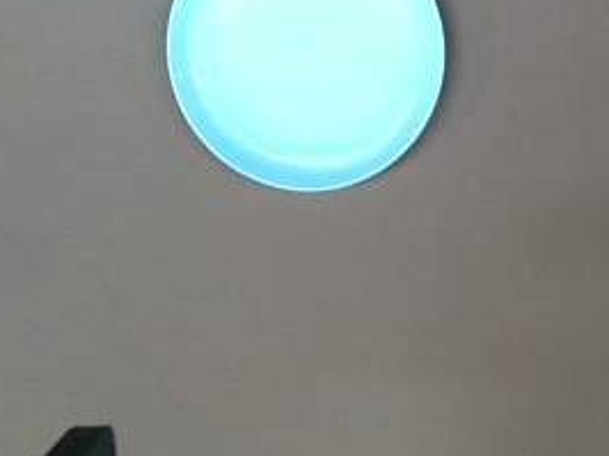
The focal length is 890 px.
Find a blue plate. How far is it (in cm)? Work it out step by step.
Location: (305, 37)
Endpoints: (168, 50), (443, 50)
Size in pixels = 443 - 168 = 275 px
Real size ≈ 18.4 cm
Depth = focal length * real size / size in pixels = 890 * 18.4 / 275 = 59.5 cm
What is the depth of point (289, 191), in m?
0.621
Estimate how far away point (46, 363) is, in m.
0.659
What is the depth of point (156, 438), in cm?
66.4
